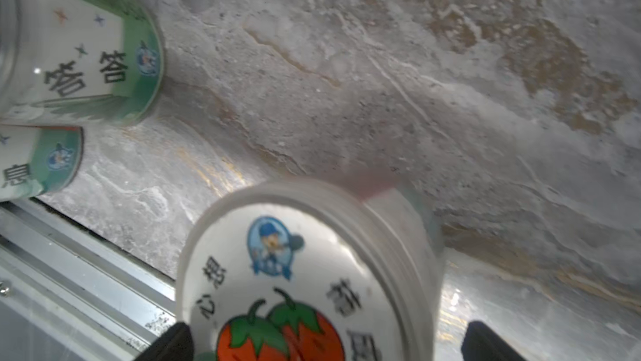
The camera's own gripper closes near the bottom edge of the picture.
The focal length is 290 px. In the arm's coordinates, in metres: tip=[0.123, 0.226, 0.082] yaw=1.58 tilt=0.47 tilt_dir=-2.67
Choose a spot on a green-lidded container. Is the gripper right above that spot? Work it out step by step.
Green-lidded container: pixel (45, 45)
Where the gripper would land: (333, 340)
Error right in the image: about -0.132 m
Error up in the image: about 0.099 m
Image right, in the arm's axes = (cos(yaw), sin(yaw)) = (cos(1.58), sin(1.58)) = (-0.009, 1.000)
Image up, in the arm's axes = (-sin(yaw), cos(yaw)) = (-1.000, -0.009)
Move = error right * image right + error up * image up = -0.132 * (-0.009, 1.000) + 0.099 * (-1.000, -0.009) = (-0.098, -0.133) m
Target = tip + move = (0.123, 0.226) + (-0.098, -0.133) = (0.025, 0.093) m
Distance to move = sqrt((-0.098)^2 + (-0.133)^2) = 0.165 m
Lined up (within 0.02 m)? 0.165 >= 0.02, so no
